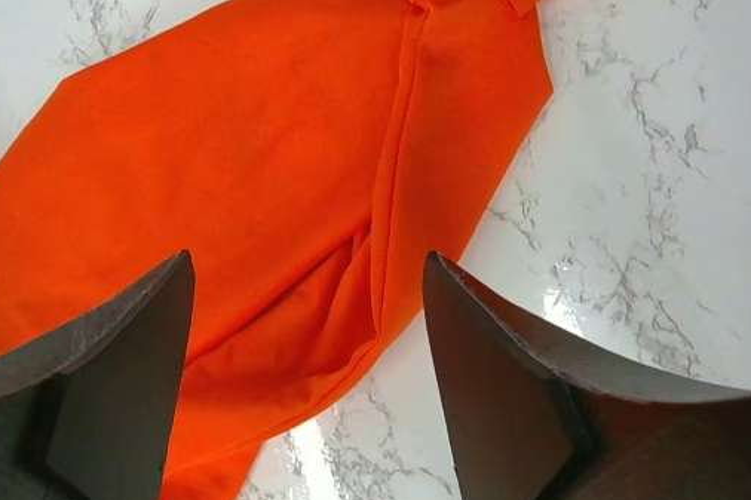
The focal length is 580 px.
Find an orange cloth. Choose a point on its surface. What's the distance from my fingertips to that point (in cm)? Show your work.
Where the fingertips would meet: pixel (305, 270), depth ≈ 14.9 cm
Orange cloth: pixel (321, 132), depth ≈ 28.5 cm
Forward = object depth - fingertip depth = 28.5 - 14.9 = 13.6 cm
Right of the fingertips ≈ 0.6 cm
Down from the fingertips ≈ -4.9 cm
Straight-line distance = √(forward² + right² + down²) = √(13.6² + 0.6² + (-4.9)²) = 14.5 cm
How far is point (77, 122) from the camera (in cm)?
30.7
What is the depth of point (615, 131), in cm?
26.4
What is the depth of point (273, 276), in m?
0.28
